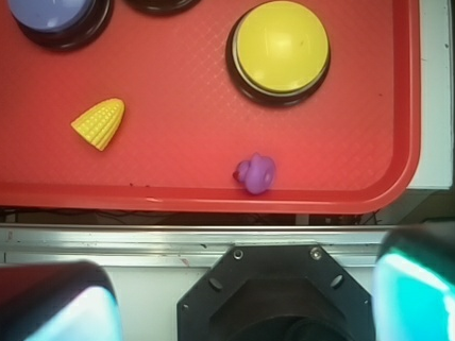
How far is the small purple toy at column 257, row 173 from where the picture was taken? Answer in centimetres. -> 27.4 cm
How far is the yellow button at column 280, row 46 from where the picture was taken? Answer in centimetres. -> 26.2 cm
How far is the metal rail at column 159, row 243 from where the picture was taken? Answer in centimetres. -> 28.3 cm
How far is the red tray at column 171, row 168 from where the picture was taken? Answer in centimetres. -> 29.1 cm
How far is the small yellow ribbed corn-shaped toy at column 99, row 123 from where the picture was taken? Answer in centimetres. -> 26.8 cm
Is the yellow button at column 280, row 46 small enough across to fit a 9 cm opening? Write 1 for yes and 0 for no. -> 1
